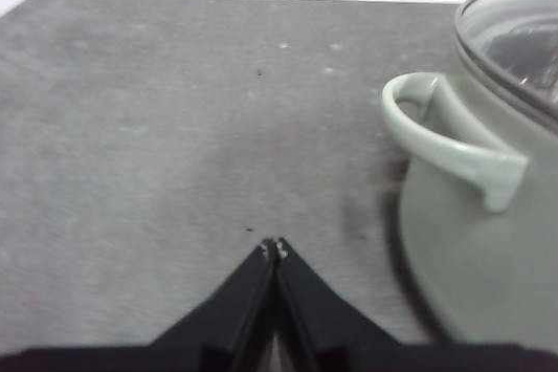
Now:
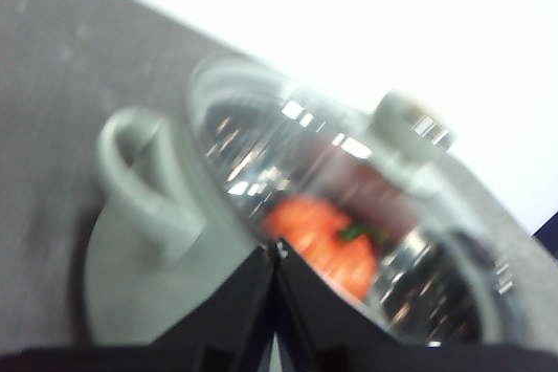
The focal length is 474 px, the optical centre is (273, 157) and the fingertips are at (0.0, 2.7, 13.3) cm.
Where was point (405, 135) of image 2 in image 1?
out of view
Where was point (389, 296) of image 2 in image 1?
out of view
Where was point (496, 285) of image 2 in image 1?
out of view
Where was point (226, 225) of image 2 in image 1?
out of view
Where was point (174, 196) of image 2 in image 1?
[479, 138]
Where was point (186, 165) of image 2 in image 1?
[483, 105]
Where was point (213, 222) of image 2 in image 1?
[542, 148]
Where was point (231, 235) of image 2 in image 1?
out of view
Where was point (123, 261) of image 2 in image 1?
[441, 223]
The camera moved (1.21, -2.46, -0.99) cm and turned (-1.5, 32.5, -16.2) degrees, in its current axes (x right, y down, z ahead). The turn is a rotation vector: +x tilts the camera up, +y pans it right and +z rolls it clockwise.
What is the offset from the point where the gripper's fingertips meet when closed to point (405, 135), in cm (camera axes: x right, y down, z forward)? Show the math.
Same point in image 1: out of view, so can't triangulate
Depth by eye: about 25.5 cm
Right of the camera = (x - centre x) * depth / focal length = (405 - 273) * 25.5 / 474 = 7.1 cm
Down from the camera = (y - centre y) * depth / focal length = (135 - 157) * 25.5 / 474 = -1.2 cm
Offset = (right, down, depth) - fingertips = (7.1, -1.2, 25.5) - (0.0, 2.7, 13.3) = (7.1, -3.9, 12.2) cm
Between the fingers? no
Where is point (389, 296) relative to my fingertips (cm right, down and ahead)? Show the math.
Same point in image 1: out of view, so can't triangulate
Depth by eye: about 35.8 cm
Right of the camera = (x - centre x) * depth / focal length = (389 - 273) * 35.8 / 474 = 8.8 cm
Down from the camera = (y - centre y) * depth / focal length = (296 - 157) * 35.8 / 474 = 10.5 cm
Offset = (right, down, depth) - fingertips = (8.8, 10.5, 35.8) - (0.0, 2.7, 13.3) = (8.8, 7.8, 22.5) cm
Between the fingers? no
